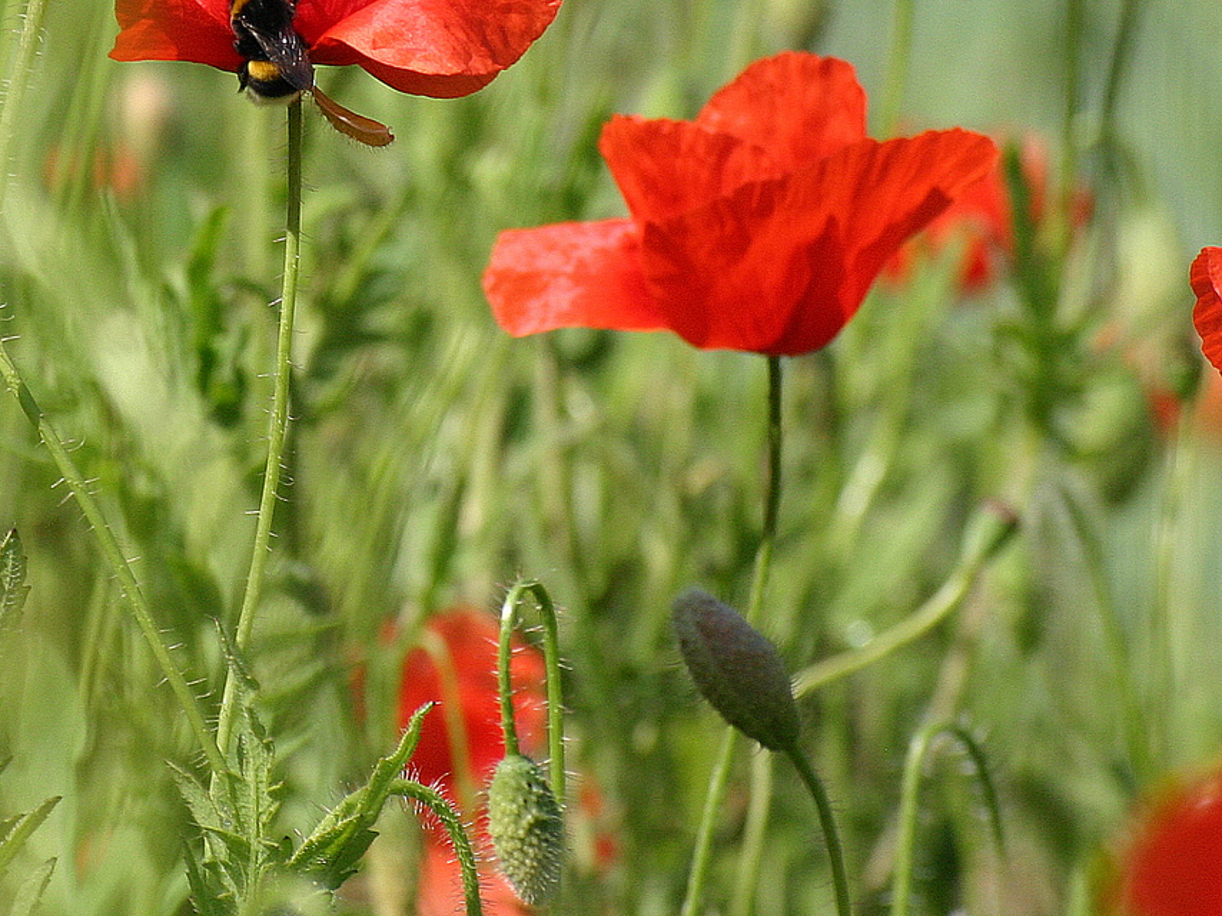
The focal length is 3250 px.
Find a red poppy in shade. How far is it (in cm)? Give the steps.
Location: (741, 219)
Edges: (491, 302), (982, 136)
Apparent span = √((982 − 491)² + (302 − 136)²) = 518 px
Real span ≈ 6.3 cm
Depth = focal length × real span ÷ apparent span = 3250 × 6.3 ÷ 518 = 39.5 cm
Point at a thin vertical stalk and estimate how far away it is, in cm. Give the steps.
Location: (271, 430)
Edges: (229, 750), (298, 96)
Apparent span = √((298 − 229)² + (750 − 96)²) = 658 px
Real span ≈ 7.4 cm
Depth = focal length × real span ÷ apparent span = 3250 × 7.4 ÷ 658 = 36.6 cm
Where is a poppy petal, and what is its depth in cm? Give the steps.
Location: (803, 241)
Edges: (668, 314), (993, 143)
Apparent span = √((993 − 668)² + (314 − 143)²) = 367 px
Real span ≈ 4.4 cm
Depth = focal length × real span ÷ apparent span = 3250 × 4.4 ÷ 367 = 39.0 cm
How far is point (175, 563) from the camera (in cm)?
44.5
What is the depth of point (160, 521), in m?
0.47
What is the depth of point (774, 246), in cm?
38.7
